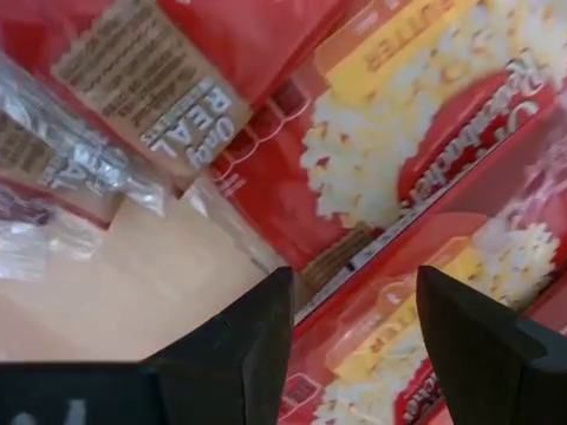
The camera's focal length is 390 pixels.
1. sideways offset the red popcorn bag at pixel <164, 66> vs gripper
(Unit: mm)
left by 50
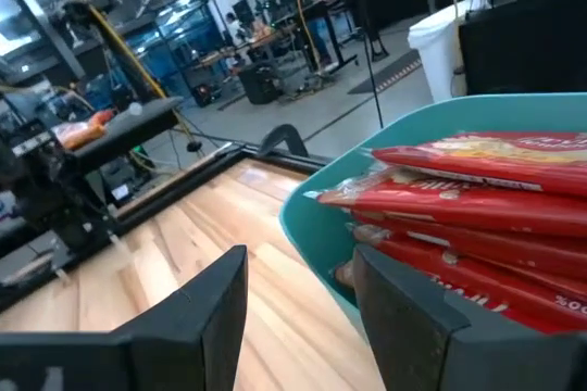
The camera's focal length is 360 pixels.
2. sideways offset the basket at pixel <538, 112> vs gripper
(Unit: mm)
right by 163
